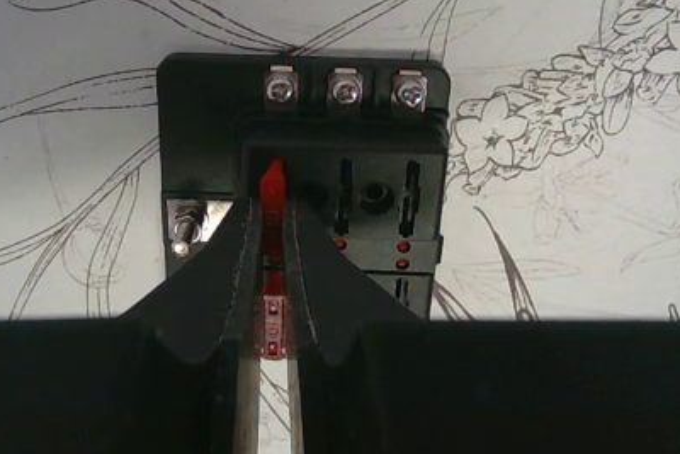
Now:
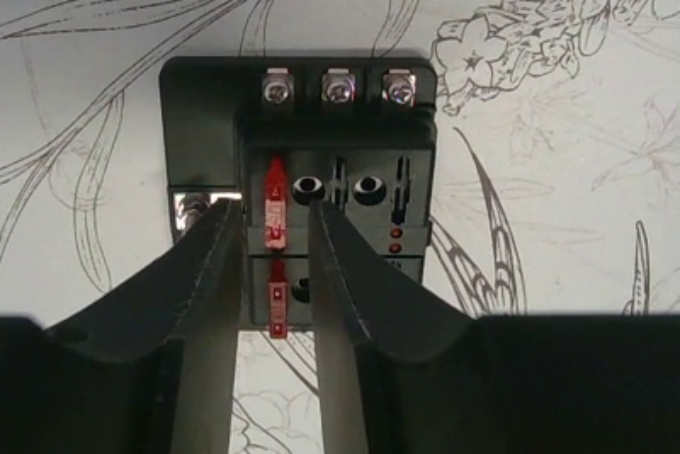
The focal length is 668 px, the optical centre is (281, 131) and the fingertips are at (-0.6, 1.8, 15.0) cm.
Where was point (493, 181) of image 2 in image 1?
[517, 261]
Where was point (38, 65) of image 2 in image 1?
[54, 142]
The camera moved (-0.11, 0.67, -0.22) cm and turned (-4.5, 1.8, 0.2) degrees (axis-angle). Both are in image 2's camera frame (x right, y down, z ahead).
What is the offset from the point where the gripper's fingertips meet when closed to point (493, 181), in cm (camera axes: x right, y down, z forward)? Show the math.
Same point in image 1: (517, 261)
Lens distortion: small
Corrected for the turn = (517, 261) rotated by (4.5, -1.8, -0.2) degrees = (491, 205)
Disparity in y = 205 − 181 = 24 px
Pixels from centre = 205 − 131 = 74 px
Depth = (focal length × move down − pixels from centre × move ahead) / disparity = (668 × 0.67 − 74 × (-0.22)) / 24 = (447.56 − (-16.28)) / 24 = 463.84 / 24 = 19.3 cm
Right of the camera = (x − centre x) × depth / focal length = (493 − 281) × 19.3 / 668 = 6.1 cm
Down from the camera = (y − centre y) × depth / focal length = (181 − 131) × 19.3 / 668 = 1.4 cm
Offset = (right, down, depth) − fingertips = (6.1, 1.4, 19.3) − (-0.6, 1.8, 15.0) = (6.7, -0.4, 4.3) cm
Would the fingertips close on that exact spot? no
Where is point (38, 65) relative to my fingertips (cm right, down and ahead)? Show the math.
Same point in image 1: (54, 142)
Lens distortion: small
Corrected for the turn = (54, 142) rotated by (4.5, -1.8, -0.2) degrees = (30, 90)
Disparity in y = 90 − 65 = 25 px
Pixels from centre = 90 − 131 = -41 px
Depth = (focal length × move down − pixels from centre × move ahead) / disparity = (668 × 0.67 − (-41) × (-0.22)) / 25 = (447.56 − 9.02) / 25 = 438.54 / 25 = 17.5 cm
Right of the camera = (x − centre x) × depth / focal length = (38 − 281) × 17.5 / 668 = -6.4 cm
Down from the camera = (y − centre y) × depth / focal length = (65 − 131) × 17.5 / 668 = -1.7 cm
Offset = (right, down, depth) − fingertips = (-6.4, -1.7, 17.5) − (-0.6, 1.8, 15.0) = (-5.8, -3.5, 2.5) cm
Would the fingertips close on that exact spot? no
